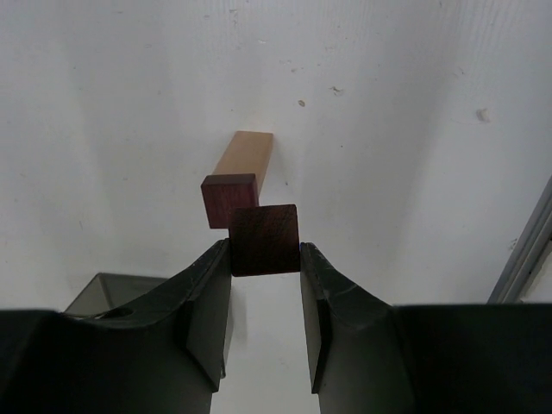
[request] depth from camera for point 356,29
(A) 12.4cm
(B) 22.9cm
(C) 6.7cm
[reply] (B) 22.9cm
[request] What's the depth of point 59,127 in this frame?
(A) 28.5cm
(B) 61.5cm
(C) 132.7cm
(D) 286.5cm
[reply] (A) 28.5cm
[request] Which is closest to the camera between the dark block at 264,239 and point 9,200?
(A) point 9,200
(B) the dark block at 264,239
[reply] (B) the dark block at 264,239
